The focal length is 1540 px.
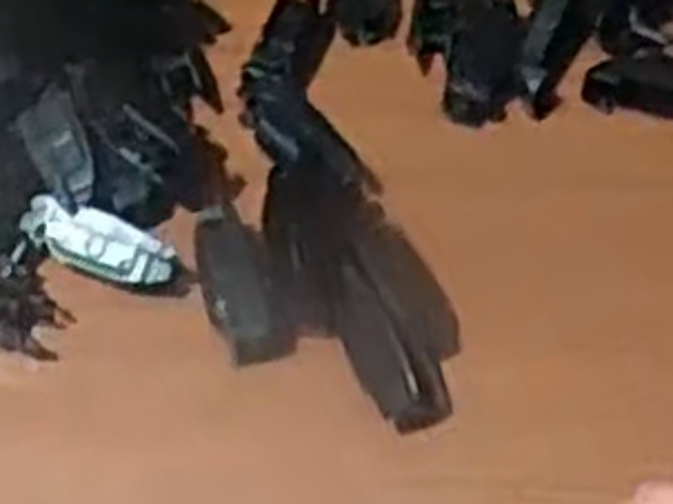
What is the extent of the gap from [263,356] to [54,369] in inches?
2.43

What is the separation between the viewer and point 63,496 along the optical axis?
0.43m

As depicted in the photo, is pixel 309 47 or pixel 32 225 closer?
pixel 32 225

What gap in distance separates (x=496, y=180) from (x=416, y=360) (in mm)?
84

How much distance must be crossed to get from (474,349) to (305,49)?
0.12m

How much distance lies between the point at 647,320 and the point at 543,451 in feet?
0.17

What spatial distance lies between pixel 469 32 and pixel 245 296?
130 millimetres

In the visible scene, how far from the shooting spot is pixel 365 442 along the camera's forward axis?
446mm

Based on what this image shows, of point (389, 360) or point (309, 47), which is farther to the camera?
point (309, 47)

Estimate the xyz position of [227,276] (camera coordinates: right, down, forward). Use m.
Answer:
(-0.032, 0.007, 0.455)

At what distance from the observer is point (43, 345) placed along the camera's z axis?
451 millimetres

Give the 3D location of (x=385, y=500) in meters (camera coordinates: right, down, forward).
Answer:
(0.013, 0.069, 0.435)

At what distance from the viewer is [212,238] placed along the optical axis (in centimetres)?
46.3

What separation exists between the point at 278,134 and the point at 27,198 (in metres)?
0.08

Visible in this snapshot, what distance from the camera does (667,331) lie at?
45.6 centimetres

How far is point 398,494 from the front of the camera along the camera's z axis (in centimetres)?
43.6

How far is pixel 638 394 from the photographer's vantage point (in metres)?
0.45

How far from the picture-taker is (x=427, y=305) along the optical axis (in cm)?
45.7

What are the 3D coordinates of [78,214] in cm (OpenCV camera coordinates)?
(-7.7, -1.1, 45.8)

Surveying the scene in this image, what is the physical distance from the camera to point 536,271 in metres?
0.48
